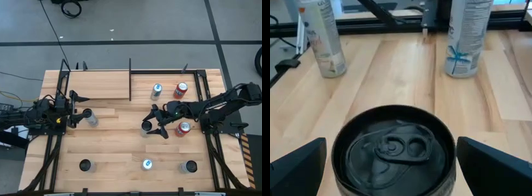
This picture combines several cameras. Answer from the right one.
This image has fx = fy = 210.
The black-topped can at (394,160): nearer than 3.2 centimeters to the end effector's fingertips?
yes
